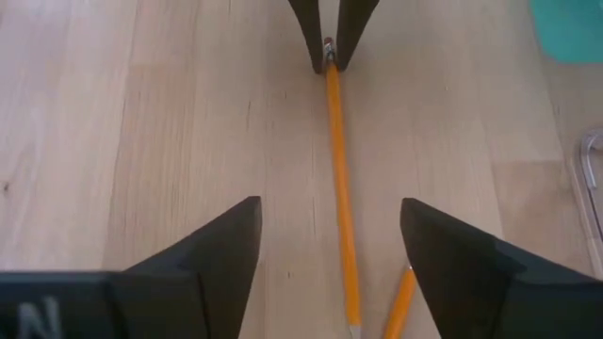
Operator: Which horizontal direction, as seen in the wrist camera image, should the teal tray seen at (568,19) be moved so it's aligned with the gripper?
Robot: left
Operator: Toward the teal tray seen at (568,19) in the image: is the orange pencil seen at (337,140) moved up or down?
Robot: up
Operator: Which way, left or right, should the orange pencil seen at (337,140) be dragged across the image to reach the teal tray seen at (568,19)?
Robot: right
